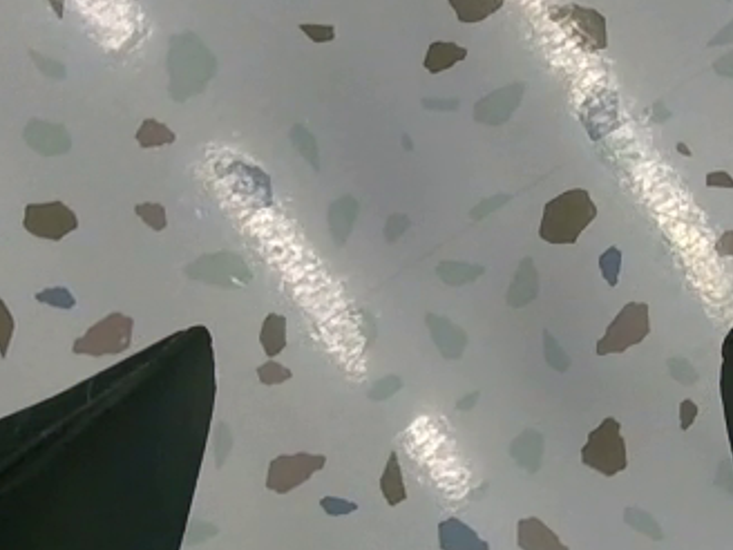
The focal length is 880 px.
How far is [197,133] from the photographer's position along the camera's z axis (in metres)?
0.266

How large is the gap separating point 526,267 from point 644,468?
79 mm

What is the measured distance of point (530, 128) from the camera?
0.256 metres

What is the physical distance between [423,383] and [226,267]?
0.071 metres

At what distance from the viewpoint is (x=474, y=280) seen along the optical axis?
0.883 ft

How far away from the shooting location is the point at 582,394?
275mm

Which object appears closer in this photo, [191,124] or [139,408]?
[139,408]

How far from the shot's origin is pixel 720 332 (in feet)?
0.872

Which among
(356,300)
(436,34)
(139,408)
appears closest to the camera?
(139,408)

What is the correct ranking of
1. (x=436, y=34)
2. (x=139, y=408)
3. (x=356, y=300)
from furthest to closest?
(x=356, y=300)
(x=436, y=34)
(x=139, y=408)

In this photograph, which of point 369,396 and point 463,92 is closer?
point 463,92

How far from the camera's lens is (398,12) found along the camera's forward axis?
0.251 metres

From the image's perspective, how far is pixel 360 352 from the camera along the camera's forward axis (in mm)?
278

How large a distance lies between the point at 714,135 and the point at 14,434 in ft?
0.701

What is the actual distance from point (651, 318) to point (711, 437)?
46 millimetres

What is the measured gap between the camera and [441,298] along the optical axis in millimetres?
272

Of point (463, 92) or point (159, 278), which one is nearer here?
point (463, 92)

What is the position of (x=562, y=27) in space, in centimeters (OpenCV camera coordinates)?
(5.6, -7.1, 24.7)

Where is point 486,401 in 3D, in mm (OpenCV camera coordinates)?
(38, 40, 279)

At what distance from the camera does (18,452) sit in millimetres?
96

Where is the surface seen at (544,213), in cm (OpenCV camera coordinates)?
(5.4, -1.9, 26.2)

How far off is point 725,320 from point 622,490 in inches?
2.57

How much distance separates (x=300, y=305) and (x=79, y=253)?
0.069m
